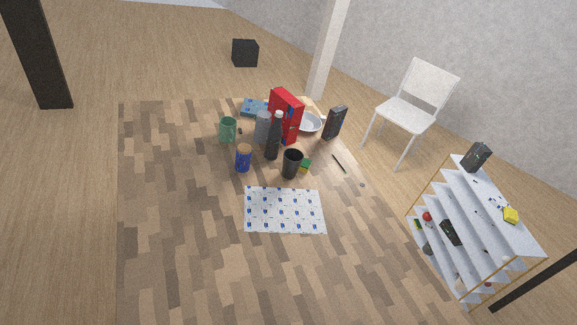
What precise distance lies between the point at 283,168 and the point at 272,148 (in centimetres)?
10.6

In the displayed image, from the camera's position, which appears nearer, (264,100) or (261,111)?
(261,111)

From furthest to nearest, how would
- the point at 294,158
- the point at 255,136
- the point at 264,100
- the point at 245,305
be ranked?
the point at 264,100
the point at 255,136
the point at 294,158
the point at 245,305

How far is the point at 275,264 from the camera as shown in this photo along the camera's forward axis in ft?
3.180

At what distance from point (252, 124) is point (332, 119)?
385 millimetres

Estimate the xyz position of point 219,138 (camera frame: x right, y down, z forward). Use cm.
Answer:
(-30.3, -10.7, 134.8)

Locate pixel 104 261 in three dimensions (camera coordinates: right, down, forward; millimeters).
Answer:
(-1028, 553, 1709)

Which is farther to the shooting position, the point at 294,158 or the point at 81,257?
the point at 81,257

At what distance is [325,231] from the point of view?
1100 mm

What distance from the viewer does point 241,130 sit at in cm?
142.1

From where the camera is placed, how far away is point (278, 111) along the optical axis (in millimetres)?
1195

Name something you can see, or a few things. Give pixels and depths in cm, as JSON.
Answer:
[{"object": "cup", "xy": [291, 166], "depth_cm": 119.4}, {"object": "jar", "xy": [262, 126], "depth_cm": 131.7}, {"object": "mug", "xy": [227, 131], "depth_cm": 130.7}]

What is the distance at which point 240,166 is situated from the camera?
1.203 metres

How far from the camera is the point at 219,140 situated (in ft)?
4.448

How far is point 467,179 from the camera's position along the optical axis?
1.801 m

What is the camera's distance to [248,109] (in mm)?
1528

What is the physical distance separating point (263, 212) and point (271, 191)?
11.1 centimetres

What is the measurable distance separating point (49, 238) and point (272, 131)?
1506 millimetres
